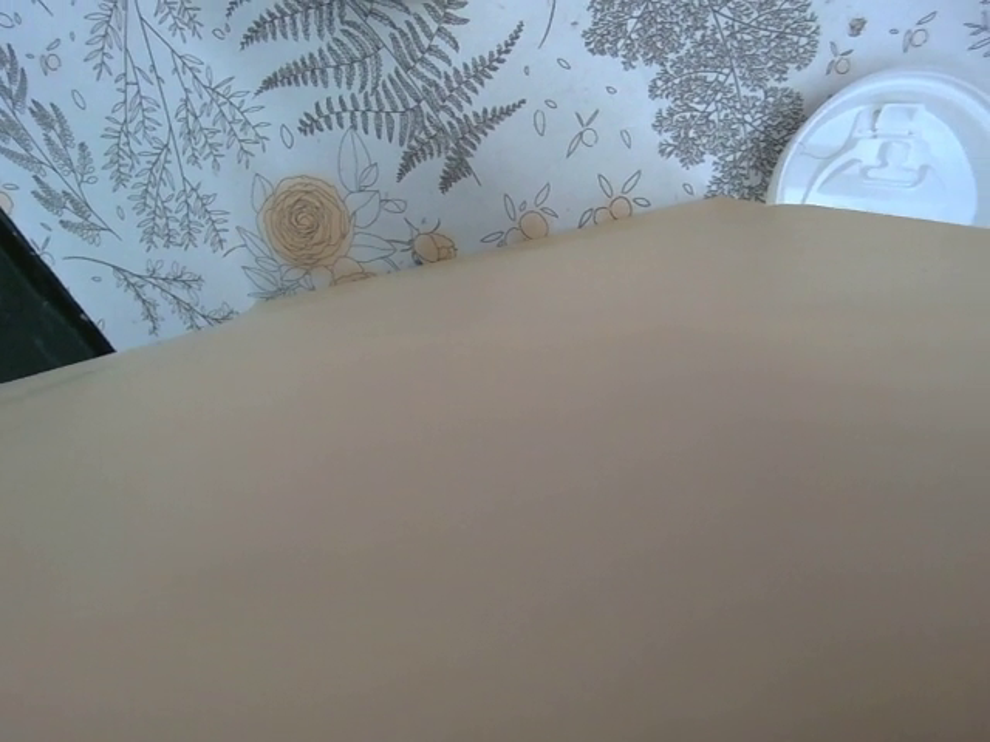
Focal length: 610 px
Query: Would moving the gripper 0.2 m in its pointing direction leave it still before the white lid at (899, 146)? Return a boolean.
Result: False
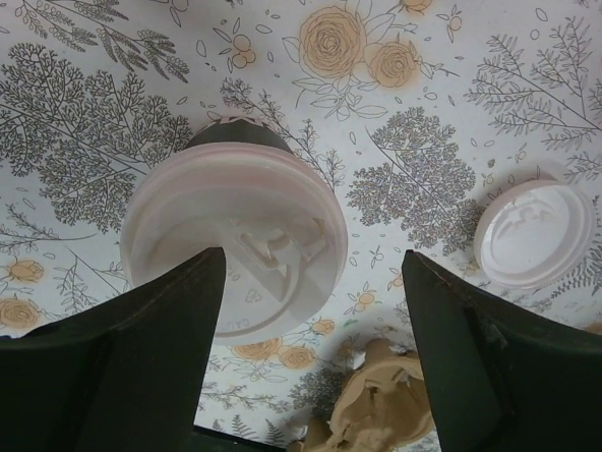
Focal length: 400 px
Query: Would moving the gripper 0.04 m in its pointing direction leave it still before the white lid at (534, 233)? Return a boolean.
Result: True
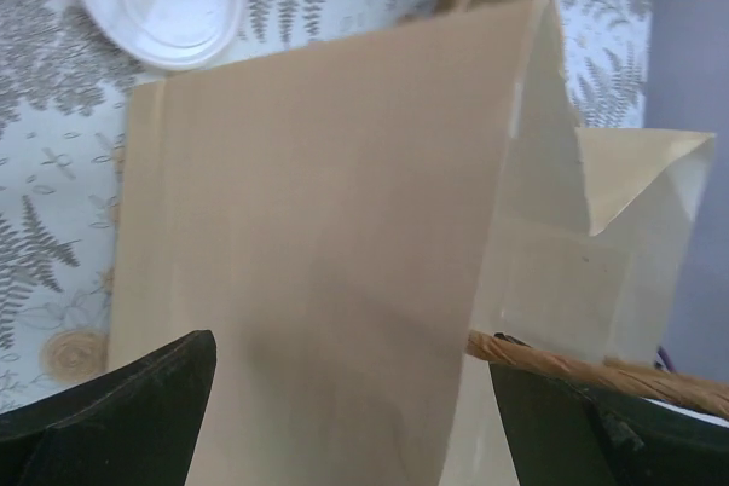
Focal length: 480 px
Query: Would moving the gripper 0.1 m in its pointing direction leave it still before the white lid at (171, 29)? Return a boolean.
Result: True
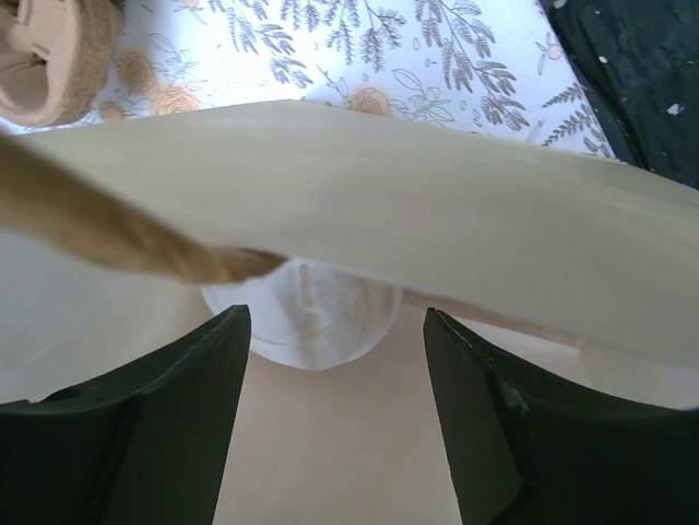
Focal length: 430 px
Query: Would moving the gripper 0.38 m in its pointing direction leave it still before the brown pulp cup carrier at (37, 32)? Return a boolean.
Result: False
